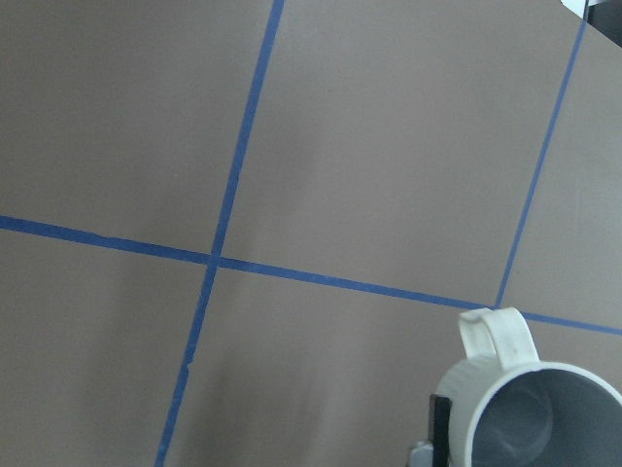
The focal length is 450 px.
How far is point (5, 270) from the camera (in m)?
0.346
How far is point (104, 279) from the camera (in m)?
0.379
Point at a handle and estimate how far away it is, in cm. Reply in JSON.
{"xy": [498, 333], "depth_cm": 24.3}
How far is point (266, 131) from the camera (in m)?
0.421
